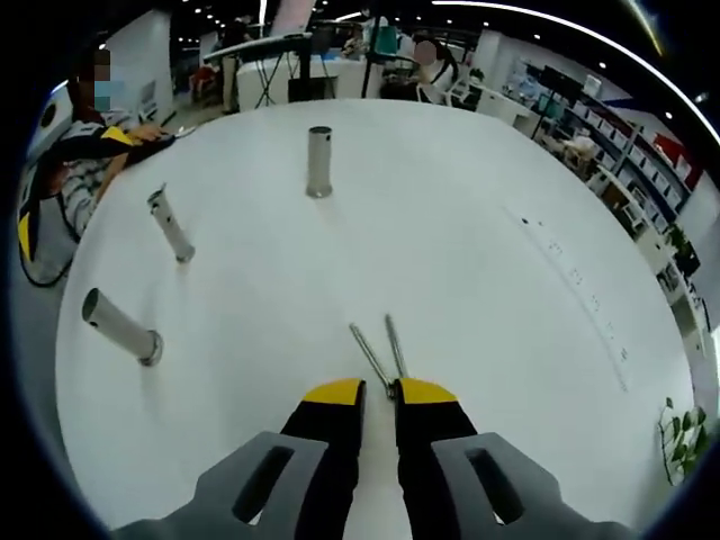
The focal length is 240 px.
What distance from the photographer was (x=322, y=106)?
1.314 ft

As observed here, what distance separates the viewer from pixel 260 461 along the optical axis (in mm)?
47

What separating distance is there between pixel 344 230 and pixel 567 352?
22.4cm

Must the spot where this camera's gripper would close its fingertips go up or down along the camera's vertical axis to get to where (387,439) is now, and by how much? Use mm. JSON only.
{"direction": "down", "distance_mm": 26}

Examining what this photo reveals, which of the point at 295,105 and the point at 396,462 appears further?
the point at 295,105

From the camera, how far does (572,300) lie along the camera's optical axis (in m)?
0.186

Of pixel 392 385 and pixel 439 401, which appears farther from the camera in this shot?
pixel 392 385

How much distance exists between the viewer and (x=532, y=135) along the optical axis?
2436mm

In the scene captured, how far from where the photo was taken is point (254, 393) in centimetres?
10.9

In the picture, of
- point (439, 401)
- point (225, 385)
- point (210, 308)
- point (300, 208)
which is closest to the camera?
point (439, 401)

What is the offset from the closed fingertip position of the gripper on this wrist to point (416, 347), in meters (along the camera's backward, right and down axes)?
(-0.015, 0.024, -0.017)

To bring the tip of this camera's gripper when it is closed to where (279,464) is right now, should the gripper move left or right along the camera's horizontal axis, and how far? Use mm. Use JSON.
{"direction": "left", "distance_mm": 31}

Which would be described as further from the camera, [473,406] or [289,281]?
[289,281]

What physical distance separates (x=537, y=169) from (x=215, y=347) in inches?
24.31

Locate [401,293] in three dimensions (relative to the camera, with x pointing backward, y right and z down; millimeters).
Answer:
(-163, 20, 12)

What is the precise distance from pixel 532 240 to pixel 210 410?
0.330 m

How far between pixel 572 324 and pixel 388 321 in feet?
0.610

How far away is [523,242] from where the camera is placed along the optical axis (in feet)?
0.730

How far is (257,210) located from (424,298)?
16.0cm

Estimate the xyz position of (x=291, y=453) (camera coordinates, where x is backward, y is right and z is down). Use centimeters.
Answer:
(-5.4, -2.4, 5.4)

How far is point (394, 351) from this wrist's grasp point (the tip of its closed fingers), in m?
0.022

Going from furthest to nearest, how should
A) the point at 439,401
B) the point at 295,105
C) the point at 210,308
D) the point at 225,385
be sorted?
the point at 295,105 → the point at 210,308 → the point at 225,385 → the point at 439,401

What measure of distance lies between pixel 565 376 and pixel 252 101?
213.3 cm

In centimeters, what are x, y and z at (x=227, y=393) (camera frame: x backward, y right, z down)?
(-10.5, -8.1, 6.7)

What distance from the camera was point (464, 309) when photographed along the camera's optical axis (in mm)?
162

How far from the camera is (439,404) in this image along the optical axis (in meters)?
0.082

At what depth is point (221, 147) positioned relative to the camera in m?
0.261
